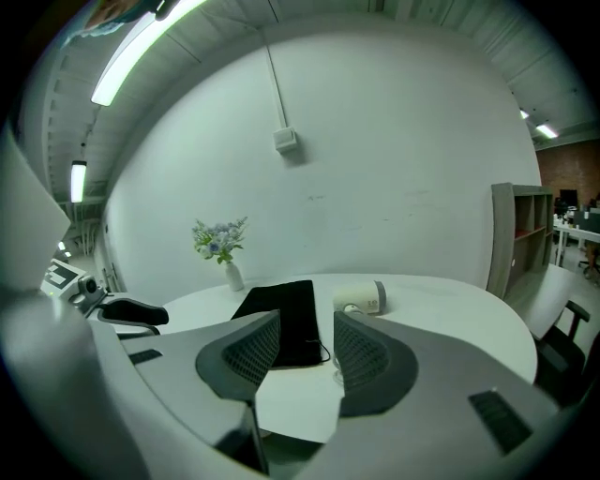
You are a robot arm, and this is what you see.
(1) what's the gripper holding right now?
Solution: nothing, it looks empty
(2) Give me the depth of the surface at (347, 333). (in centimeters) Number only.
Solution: 9
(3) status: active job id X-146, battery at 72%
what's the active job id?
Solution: the active job id is X-146.
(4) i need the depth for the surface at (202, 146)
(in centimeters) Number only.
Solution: 63
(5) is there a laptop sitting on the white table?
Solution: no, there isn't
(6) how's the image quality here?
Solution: it's a fairly bright fisheye view with a slight green tint and dark corners.
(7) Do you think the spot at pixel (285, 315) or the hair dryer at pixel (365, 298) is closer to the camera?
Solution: hair dryer
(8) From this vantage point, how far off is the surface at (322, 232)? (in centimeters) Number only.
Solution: 59
